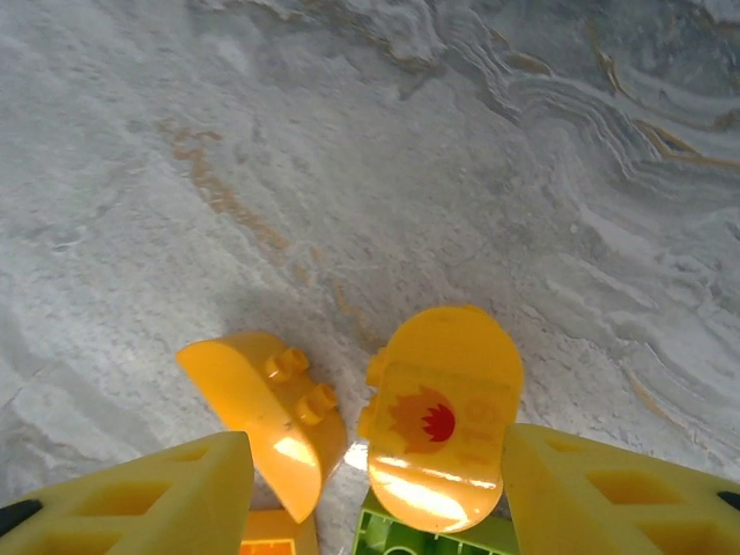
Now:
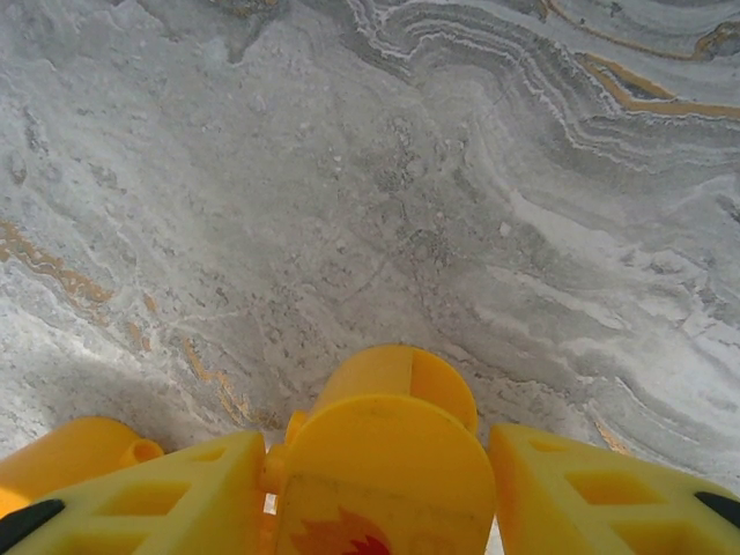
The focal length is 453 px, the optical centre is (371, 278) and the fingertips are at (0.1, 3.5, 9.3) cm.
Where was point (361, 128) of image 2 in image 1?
[482, 151]
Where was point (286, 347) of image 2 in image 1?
[408, 295]
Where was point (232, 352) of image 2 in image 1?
[368, 294]
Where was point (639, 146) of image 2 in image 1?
[673, 183]
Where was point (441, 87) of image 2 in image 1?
[540, 131]
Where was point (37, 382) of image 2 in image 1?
[221, 301]
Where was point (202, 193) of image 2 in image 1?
[366, 182]
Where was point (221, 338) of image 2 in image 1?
[361, 283]
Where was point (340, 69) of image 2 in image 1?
[473, 113]
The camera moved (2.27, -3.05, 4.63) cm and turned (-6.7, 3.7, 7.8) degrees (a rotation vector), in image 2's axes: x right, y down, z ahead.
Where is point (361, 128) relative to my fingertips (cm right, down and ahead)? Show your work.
Match in image 1: (482, 151)
Lens distortion: small
Corrected for the turn = (482, 151) rotated by (6.7, -3.7, -7.8) degrees = (433, 81)
Disparity in x = 433 - 361 = 72 px
Pixels from centre = 433 - 371 = 62 px
Depth = (focal length · move right - pixels from centre · move ahead) / disparity = (453 · 2.27 - 62 · 4.63) / 72 = (1028.31 - 287.06) / 72 = 741.25 / 72 = 10.3 cm
Right of the camera = (x - centre x) · depth / focal length = (361 - 371) · 10.3 / 453 = -0.2 cm
Down from the camera = (y - centre y) · depth / focal length = (128 - 278) · 10.3 / 453 = -3.4 cm
From the fingertips = (right, down, depth) - fingertips = (-0.2, -3.4, 10.3) - (0.1, 3.5, 9.3) = (-0.3, -6.9, 1.0) cm
Would the fingertips close on that exact spot? no
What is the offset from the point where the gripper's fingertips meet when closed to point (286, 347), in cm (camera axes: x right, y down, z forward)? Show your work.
Match in image 1: (408, 295)
Lens distortion: small
Corrected for the turn = (408, 295) rotated by (6.7, -3.7, -7.8) degrees = (377, 239)
Disparity in y = 239 - 347 = -108 px
Pixels from centre = 239 - 278 = -39 px
Depth = (focal length · move down - pixels from centre · move ahead) / disparity = (453 · (-3.05) - (-39) · 4.63) / (-108) = (-1381.65 - (-180.57)) / (-108) = -1201.08 / (-108) = 11.1 cm
Right of the camera = (x - centre x) · depth / focal length = (286 - 371) · 11.1 / 453 = -2.1 cm
Down from the camera = (y - centre y) · depth / focal length = (347 - 278) · 11.1 / 453 = 1.7 cm
From the fingertips = (right, down, depth) - fingertips = (-2.1, 1.7, 11.1) - (0.1, 3.5, 9.3) = (-2.2, -1.8, 1.8) cm
Would the fingertips close on that exact spot? no
